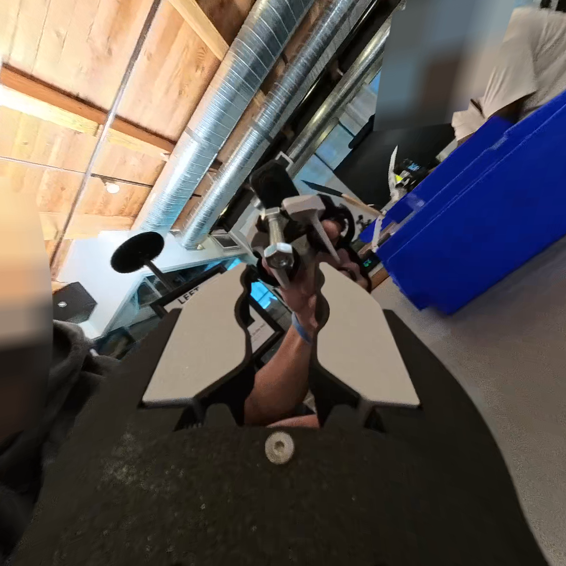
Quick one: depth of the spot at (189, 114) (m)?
3.03 metres
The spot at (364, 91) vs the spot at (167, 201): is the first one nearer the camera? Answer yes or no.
no
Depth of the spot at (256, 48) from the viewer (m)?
2.29 metres
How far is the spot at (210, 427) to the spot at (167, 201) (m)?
3.43 metres
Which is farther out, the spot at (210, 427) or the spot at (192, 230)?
the spot at (192, 230)
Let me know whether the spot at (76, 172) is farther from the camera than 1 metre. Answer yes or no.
yes
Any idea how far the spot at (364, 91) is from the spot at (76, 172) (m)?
4.62 metres
